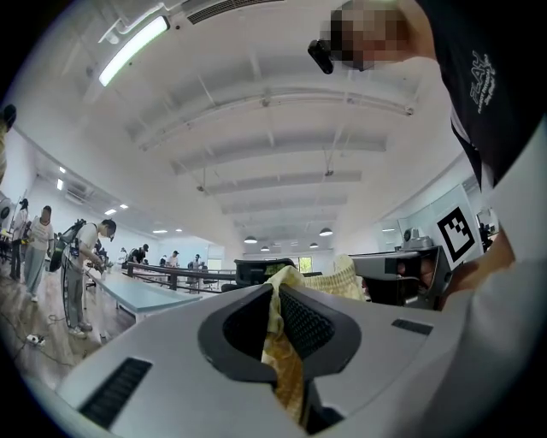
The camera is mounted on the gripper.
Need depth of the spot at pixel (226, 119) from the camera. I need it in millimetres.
2100 mm.
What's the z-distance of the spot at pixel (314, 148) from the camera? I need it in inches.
110.1 in.
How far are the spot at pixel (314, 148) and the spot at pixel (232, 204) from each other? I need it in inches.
153.5 in.
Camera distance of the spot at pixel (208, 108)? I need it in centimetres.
167.4 cm.
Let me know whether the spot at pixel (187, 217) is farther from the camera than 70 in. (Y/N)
Y.
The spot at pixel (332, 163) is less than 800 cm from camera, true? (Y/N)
Y.
